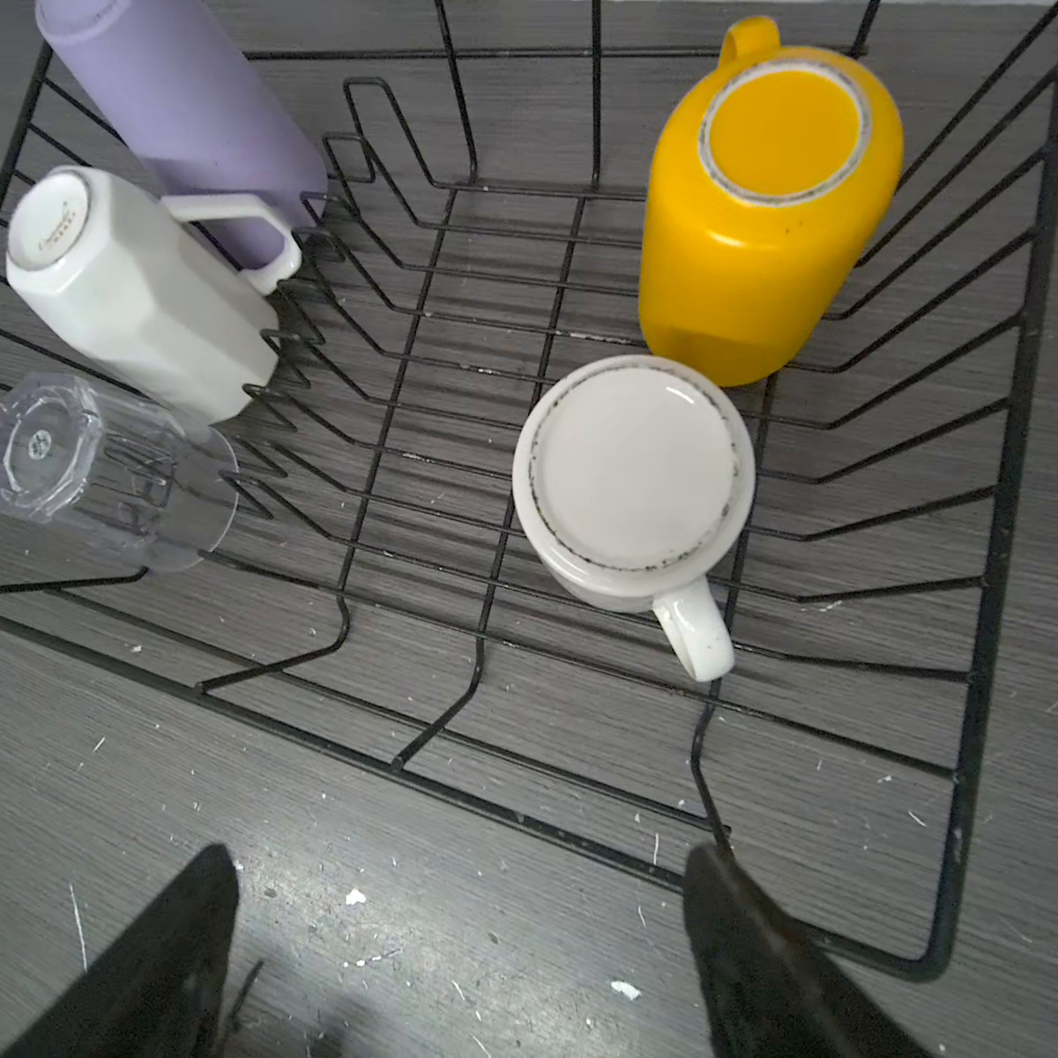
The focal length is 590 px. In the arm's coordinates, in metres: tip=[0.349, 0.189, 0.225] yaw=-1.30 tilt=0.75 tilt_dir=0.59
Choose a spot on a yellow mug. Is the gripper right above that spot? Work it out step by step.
Yellow mug: pixel (774, 174)
Spot straight below the gripper: (591, 752)
Gap right in the image ≈ 0.077 m
Gap up in the image ≈ 0.180 m
Image right, in the arm's axes = (cos(yaw), sin(yaw)) = (cos(-1.30), sin(-1.30)) = (0.267, -0.964)
Image up, in the arm's axes = (-sin(yaw), cos(yaw)) = (0.964, 0.267)
Move = gap right · image right + gap up · image up = 0.077 · (0.267, -0.964) + 0.180 · (0.964, 0.267) = (0.194, -0.026) m
Target = tip + move = (0.349, 0.189) + (0.194, -0.026) = (0.543, 0.163) m
Distance to move = √(0.194² + (-0.026)²) = 0.196 m
Lined up (within 0.02 m)? 0.196 ≥ 0.02, so no
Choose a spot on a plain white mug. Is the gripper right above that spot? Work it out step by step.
Plain white mug: pixel (633, 457)
Spot straight below the gripper: (591, 752)
Gap right in the image ≈ 0.028 m
Gap up in the image ≈ 0.100 m
Image right, in the arm's axes = (cos(yaw), sin(yaw)) = (cos(-1.30), sin(-1.30)) = (0.267, -0.964)
Image up, in the arm's axes = (-sin(yaw), cos(yaw)) = (0.964, 0.267)
Move = gap right · image right + gap up · image up = 0.028 · (0.267, -0.964) + 0.100 · (0.964, 0.267) = (0.104, 0.000) m
Target = tip + move = (0.349, 0.189) + (0.104, 0.000) = (0.453, 0.189) m
Distance to move = √(0.104² + 0.000²) = 0.104 m
Lined up (within 0.02 m)? 0.104 ≥ 0.02, so no
